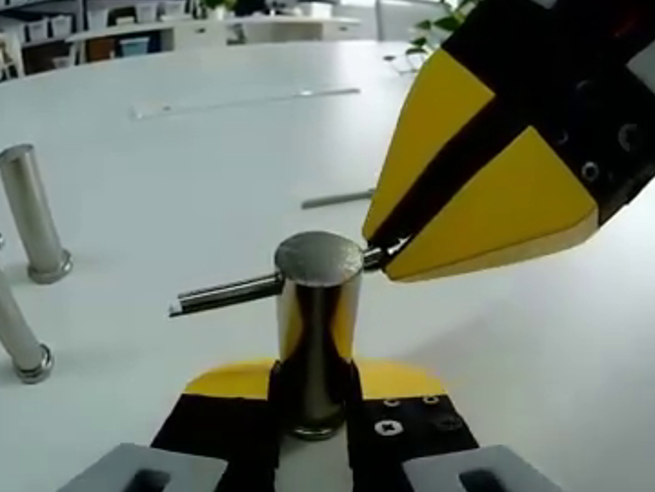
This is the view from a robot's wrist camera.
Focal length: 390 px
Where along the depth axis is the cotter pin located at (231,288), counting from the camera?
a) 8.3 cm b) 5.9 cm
a) 8.3 cm
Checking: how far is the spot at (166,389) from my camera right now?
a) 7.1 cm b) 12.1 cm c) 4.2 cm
b) 12.1 cm
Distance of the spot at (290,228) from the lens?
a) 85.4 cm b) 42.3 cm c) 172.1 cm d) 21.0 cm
d) 21.0 cm
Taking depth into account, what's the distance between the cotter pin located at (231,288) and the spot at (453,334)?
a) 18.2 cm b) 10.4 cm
b) 10.4 cm
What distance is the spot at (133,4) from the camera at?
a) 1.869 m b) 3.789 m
b) 3.789 m
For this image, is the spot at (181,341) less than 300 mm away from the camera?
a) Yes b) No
a) Yes
